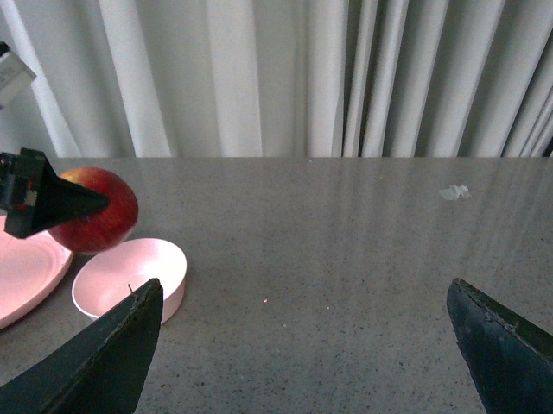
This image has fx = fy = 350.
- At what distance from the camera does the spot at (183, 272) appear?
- approximately 379mm
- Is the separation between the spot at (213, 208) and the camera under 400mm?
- no
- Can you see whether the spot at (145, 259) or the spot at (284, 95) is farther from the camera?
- the spot at (284, 95)
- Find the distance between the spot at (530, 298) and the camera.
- approximately 396mm
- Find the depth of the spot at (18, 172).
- approximately 250mm
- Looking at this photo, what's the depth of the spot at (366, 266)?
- approximately 445mm
